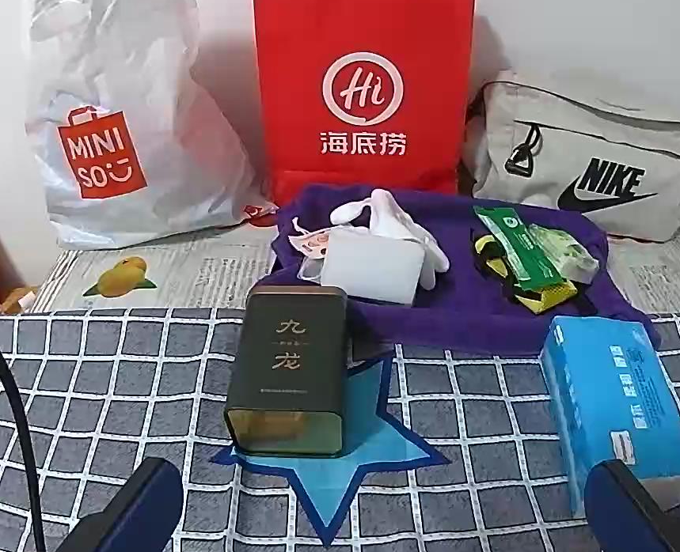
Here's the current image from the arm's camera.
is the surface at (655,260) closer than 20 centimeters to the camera no
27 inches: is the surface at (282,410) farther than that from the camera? no
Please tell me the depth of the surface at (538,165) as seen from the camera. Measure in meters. 0.529 meters.
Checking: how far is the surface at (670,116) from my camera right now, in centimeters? Estimated at 50.5 centimeters.
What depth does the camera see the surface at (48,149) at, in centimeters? It's roughly 45.1 centimeters from the lens.
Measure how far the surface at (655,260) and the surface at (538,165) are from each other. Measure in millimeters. The distance is about 199 millimeters.
